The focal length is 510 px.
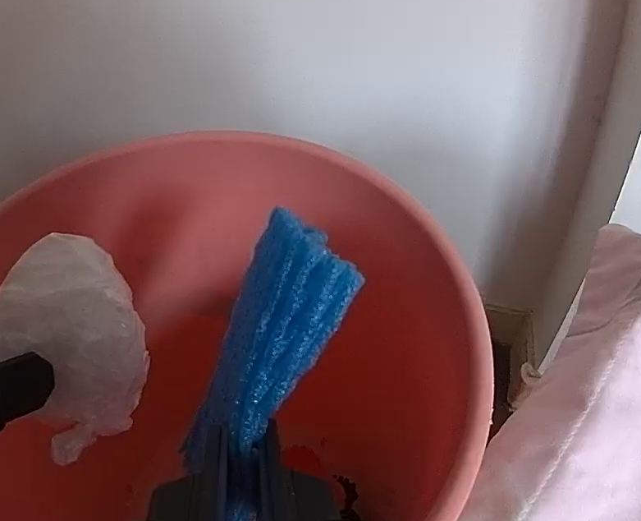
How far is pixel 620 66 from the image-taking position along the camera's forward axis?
42.4 centimetres

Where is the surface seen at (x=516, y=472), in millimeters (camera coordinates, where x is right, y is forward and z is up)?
(64, 141, -65)

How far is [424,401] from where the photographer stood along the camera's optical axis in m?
0.180

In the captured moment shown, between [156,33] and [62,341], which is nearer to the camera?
[62,341]

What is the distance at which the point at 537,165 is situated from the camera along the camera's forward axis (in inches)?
21.76

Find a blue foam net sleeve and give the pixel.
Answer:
(278, 325)

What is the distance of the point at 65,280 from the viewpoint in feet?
0.448

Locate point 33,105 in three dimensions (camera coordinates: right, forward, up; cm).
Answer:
(-39.9, 61.4, 23.3)

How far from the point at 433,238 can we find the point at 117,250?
0.529 feet

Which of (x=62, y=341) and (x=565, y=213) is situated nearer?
(x=62, y=341)

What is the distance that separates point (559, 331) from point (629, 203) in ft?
0.646

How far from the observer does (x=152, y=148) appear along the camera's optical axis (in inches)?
8.80

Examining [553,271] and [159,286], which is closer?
[159,286]

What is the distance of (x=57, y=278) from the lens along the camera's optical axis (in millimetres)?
136

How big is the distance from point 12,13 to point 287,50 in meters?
0.367

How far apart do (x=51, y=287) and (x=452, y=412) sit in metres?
0.127

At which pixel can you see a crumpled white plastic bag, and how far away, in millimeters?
[71, 316], 133 millimeters

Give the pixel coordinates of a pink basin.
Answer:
(400, 276)

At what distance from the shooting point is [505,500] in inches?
5.29

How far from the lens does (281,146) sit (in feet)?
0.715
